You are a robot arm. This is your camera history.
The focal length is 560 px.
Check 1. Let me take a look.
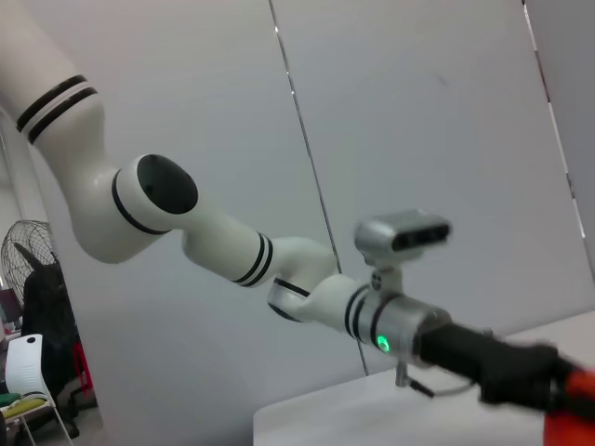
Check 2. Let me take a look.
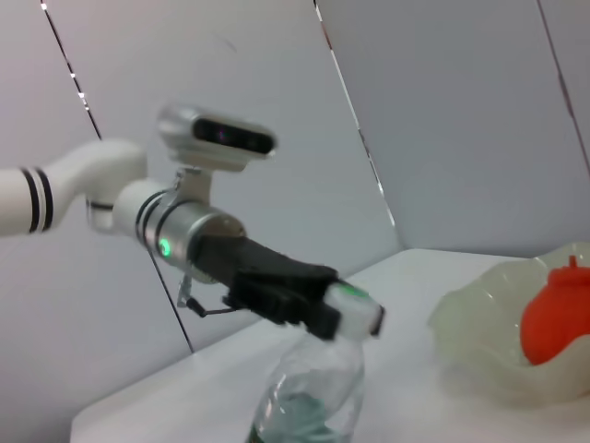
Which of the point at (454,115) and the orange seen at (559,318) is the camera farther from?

the point at (454,115)

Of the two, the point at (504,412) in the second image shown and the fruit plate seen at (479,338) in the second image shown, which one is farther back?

the fruit plate seen at (479,338) in the second image shown

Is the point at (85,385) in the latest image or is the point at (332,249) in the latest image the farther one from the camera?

the point at (332,249) in the latest image

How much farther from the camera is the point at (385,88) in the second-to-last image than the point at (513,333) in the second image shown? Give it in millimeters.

389 millimeters

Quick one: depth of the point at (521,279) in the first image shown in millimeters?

963 millimeters

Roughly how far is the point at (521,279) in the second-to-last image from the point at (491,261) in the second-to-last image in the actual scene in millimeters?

61 millimeters

